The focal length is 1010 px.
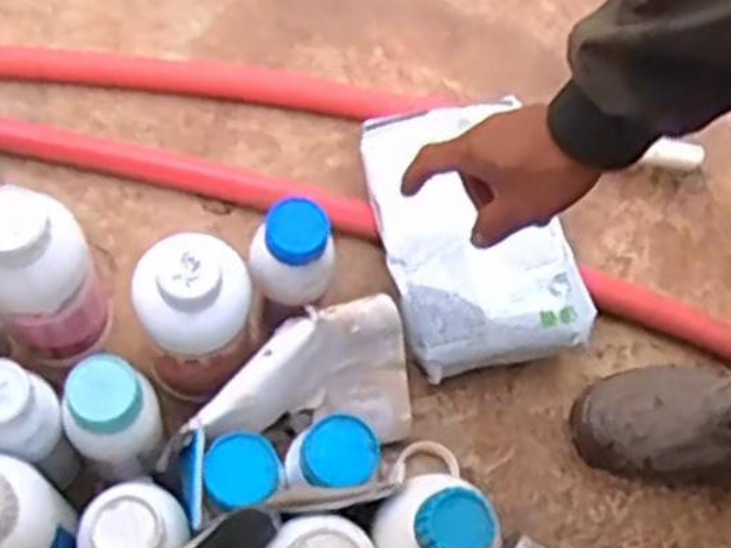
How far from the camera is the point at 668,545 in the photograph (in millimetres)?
909

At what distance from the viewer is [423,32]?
41.94 inches

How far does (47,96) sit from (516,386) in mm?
541

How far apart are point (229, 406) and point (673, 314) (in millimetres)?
471

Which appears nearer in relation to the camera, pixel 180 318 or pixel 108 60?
pixel 180 318

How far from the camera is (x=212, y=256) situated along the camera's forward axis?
72.6cm

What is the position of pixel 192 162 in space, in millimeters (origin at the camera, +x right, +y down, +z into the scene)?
(-170, -109, 989)

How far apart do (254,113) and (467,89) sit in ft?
0.717

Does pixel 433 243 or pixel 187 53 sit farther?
pixel 187 53

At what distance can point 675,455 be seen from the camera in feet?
2.905

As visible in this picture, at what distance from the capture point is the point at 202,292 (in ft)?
2.352

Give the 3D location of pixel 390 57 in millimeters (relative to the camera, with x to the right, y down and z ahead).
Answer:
(25, -221, 1047)

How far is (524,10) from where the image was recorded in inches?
42.57

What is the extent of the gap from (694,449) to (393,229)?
325mm

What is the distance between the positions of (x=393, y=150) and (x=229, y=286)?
0.870 ft

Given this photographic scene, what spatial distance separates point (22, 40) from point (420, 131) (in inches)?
16.36

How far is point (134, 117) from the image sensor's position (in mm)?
1002

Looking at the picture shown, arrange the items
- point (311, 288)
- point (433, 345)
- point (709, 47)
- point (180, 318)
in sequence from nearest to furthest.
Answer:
point (709, 47) → point (180, 318) → point (311, 288) → point (433, 345)

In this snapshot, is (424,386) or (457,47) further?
(457,47)

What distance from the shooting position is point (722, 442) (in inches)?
34.42

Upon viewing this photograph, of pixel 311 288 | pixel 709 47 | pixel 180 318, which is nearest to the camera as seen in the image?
pixel 709 47

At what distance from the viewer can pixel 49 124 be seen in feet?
3.247

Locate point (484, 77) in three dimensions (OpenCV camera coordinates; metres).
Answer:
(0.121, -0.200, 1.044)
